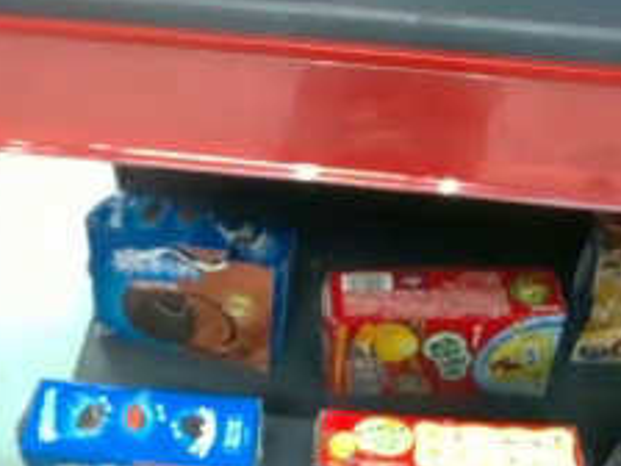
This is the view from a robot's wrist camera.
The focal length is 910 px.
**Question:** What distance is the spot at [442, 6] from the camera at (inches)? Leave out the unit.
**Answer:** 10.1

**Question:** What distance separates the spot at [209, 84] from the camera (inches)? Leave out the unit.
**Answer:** 10.1

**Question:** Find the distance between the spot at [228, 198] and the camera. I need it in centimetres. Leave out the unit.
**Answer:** 61.5

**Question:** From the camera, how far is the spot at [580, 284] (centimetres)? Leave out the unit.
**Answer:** 60.9

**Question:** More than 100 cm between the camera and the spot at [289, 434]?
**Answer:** no

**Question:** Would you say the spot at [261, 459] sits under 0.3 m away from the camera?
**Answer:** no

